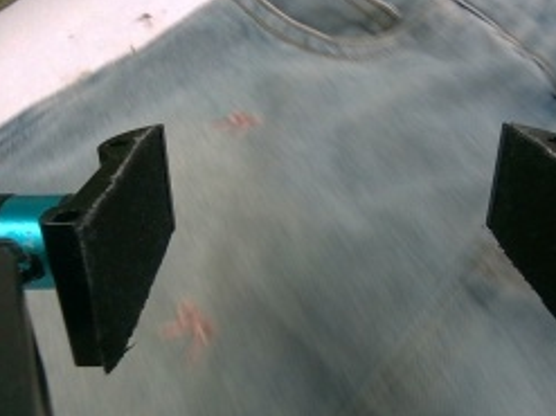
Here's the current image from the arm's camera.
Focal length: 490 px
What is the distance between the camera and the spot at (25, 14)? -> Roughly 0.298 m.
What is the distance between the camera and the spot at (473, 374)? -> Roughly 0.121 m.
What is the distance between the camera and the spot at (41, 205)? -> Roughly 0.083 m.
